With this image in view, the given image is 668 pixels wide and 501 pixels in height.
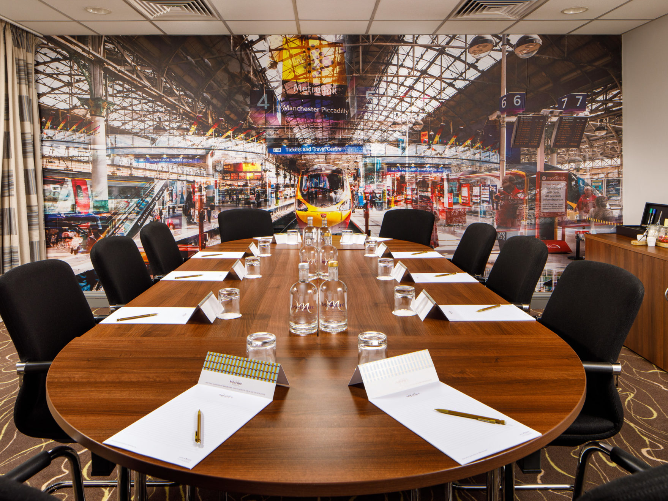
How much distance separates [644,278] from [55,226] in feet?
19.4

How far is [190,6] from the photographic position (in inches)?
167

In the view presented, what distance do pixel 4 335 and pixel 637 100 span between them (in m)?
6.85

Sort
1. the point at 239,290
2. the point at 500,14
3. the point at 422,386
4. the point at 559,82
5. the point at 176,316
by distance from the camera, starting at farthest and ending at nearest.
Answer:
the point at 559,82 > the point at 500,14 > the point at 239,290 > the point at 176,316 > the point at 422,386

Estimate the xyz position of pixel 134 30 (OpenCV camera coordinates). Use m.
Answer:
(-2.11, -2.33, 4.88)

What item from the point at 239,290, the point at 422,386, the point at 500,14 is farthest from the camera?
the point at 500,14

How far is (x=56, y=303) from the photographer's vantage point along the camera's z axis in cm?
194

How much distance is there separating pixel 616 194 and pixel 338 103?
3396 millimetres

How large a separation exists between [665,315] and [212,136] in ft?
15.2

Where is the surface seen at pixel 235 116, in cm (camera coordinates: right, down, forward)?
(-115, -156, 540)

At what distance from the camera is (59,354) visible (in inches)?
57.2

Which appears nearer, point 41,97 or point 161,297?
point 161,297

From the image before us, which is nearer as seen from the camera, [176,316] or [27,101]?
[176,316]

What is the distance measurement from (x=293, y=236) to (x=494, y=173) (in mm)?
2634

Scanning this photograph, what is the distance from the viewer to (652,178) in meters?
4.95

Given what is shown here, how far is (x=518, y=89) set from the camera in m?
5.38

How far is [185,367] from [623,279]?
1600mm

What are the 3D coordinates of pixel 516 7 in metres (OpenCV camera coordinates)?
(1.70, -2.26, 4.39)

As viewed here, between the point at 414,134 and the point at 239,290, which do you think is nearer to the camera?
the point at 239,290

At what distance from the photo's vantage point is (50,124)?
5264 millimetres

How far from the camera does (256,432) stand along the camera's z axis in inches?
40.0

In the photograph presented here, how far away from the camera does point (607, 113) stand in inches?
213

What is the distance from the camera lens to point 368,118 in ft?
18.0
